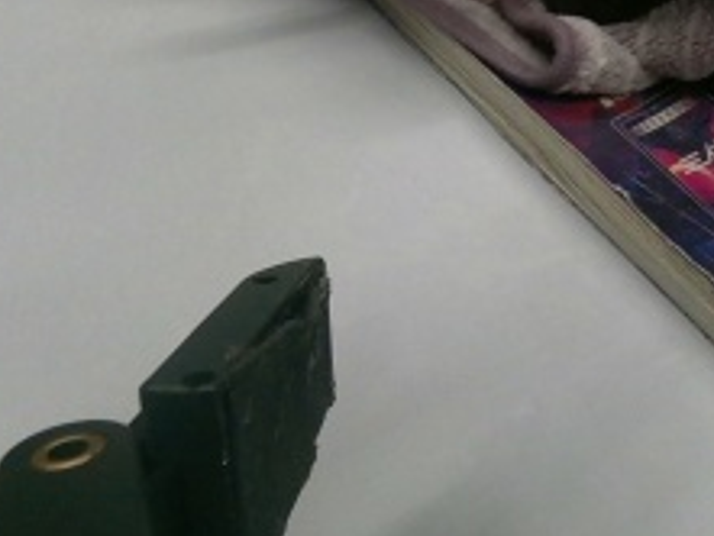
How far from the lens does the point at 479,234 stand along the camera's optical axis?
0.17m

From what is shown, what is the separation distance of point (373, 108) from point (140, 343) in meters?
0.09

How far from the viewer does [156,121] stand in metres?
0.20

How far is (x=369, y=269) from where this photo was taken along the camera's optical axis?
0.17m

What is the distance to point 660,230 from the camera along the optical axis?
0.533ft

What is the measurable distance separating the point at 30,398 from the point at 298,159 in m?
0.08

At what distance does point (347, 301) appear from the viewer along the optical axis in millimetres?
159

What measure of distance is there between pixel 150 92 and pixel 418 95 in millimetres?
74

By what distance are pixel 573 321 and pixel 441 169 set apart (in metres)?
0.06

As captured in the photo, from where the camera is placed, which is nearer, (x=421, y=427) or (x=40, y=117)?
(x=421, y=427)

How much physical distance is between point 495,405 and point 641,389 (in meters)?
0.03

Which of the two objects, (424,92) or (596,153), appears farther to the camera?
(424,92)

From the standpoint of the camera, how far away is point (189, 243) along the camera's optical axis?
0.557 ft

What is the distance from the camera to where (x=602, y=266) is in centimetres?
16.6

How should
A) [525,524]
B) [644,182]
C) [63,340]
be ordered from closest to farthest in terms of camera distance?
[525,524] → [63,340] → [644,182]

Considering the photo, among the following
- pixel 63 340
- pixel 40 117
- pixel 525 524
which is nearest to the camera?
pixel 525 524

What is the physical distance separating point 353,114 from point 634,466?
0.12 metres

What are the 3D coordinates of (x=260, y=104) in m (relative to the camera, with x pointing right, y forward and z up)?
(-0.026, 0.202, 0.045)

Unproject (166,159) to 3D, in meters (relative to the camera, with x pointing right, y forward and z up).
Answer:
(-0.047, 0.188, 0.027)

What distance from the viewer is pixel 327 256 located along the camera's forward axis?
0.551ft

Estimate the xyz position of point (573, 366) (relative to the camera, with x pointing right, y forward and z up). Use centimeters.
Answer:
(4.7, 14.8, -2.2)

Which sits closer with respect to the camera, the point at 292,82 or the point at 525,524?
the point at 525,524

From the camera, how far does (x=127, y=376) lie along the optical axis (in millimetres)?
148
